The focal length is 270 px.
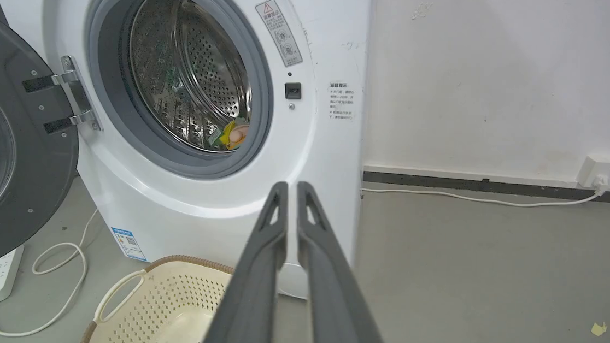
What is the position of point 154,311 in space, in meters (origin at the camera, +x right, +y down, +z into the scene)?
(-0.321, 0.300, 0.544)

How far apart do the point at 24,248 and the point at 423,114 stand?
136.3cm

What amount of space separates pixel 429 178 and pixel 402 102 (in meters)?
0.284

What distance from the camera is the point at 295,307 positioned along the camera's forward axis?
61.0 centimetres

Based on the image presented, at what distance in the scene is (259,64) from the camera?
36.5 centimetres

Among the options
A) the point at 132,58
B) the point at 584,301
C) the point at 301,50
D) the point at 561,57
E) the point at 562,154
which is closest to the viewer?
the point at 301,50

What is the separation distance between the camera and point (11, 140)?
39.7 centimetres

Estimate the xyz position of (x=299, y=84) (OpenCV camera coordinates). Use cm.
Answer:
(-0.7, -11.8, 36.7)

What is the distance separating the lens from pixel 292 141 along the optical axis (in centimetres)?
41.4

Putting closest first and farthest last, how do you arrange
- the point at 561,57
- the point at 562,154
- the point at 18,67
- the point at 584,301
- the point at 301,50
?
1. the point at 301,50
2. the point at 18,67
3. the point at 584,301
4. the point at 561,57
5. the point at 562,154

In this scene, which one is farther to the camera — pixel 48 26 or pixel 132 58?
pixel 132 58

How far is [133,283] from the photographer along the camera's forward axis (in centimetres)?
66.8

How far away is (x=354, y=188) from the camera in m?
0.407

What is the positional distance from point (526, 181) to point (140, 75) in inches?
43.97

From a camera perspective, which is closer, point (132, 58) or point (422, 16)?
point (132, 58)

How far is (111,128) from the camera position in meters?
0.497

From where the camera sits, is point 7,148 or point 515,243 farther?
point 515,243

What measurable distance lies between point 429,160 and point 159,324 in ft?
2.963

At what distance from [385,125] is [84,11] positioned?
808 millimetres

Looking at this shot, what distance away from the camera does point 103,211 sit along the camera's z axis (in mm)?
619

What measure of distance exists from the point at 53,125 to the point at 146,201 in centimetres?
21.6

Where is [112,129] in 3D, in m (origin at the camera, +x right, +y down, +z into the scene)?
(-0.378, -0.083, 0.500)

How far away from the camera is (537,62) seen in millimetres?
723
